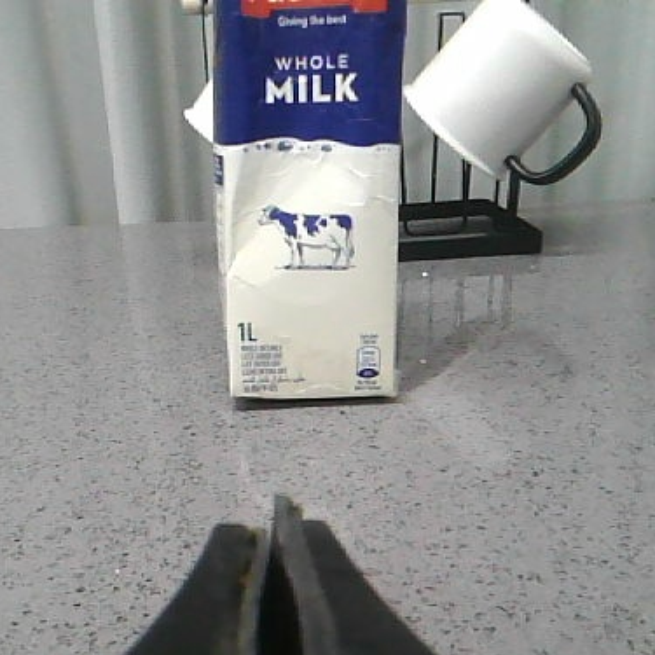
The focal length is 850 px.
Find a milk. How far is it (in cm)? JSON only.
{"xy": [310, 201], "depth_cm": 34.5}
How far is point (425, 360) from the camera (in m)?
0.428
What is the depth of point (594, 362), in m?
0.416
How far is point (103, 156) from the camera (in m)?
0.763
